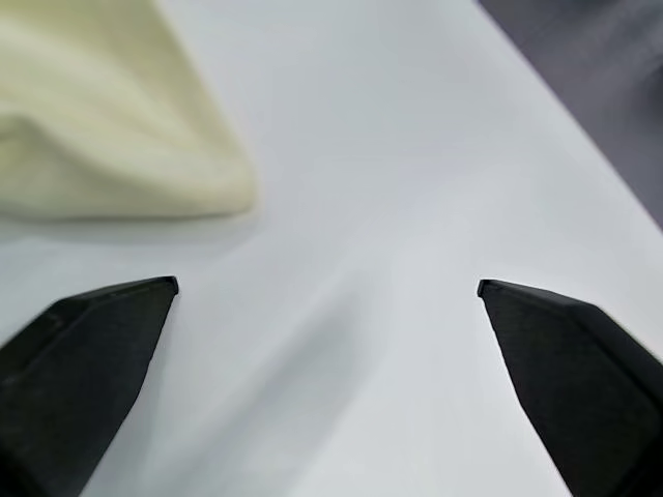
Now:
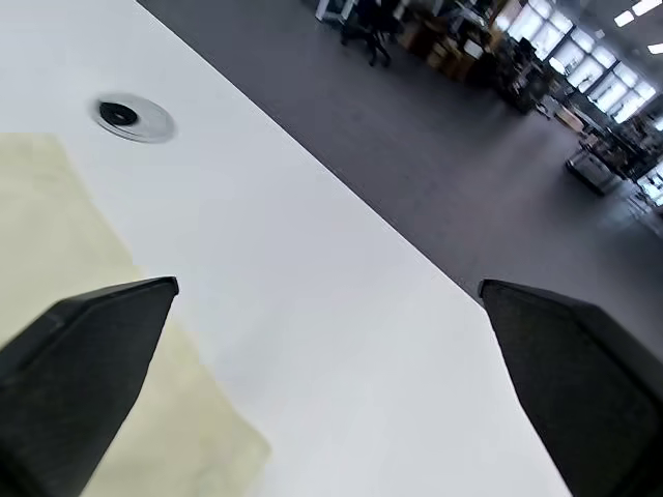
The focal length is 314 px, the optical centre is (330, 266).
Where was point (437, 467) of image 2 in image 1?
hidden
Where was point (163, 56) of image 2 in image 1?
out of view
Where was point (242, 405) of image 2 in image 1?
[279, 191]
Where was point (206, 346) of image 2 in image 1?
[231, 112]
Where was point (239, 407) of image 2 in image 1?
[275, 193]
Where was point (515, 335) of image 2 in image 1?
on the gripper
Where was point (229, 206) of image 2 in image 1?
out of view
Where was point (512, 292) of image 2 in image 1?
on the gripper
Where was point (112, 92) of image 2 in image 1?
out of view
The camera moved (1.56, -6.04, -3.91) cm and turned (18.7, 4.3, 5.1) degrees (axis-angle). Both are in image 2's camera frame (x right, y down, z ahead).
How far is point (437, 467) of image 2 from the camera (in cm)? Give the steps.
Match in image 1: hidden, so can't triangulate
Depth ~ 20.0 cm
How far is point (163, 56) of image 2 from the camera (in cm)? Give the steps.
Match in image 1: out of view, so can't triangulate
Depth ~ 33.6 cm
